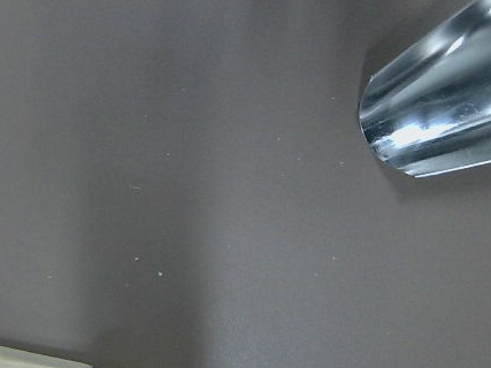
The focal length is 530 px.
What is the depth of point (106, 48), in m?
0.366
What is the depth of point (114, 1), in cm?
36.3
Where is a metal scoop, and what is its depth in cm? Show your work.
Location: (458, 104)
Endpoints: (446, 21), (480, 164)
Size in pixels = √((480 - 446)² + (164 - 21)²) = 147 px
Real size ≈ 8.9 cm
Depth = focal length × real size / size in pixels = 530 × 8.9 / 147 = 32.1 cm
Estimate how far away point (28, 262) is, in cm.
38.3
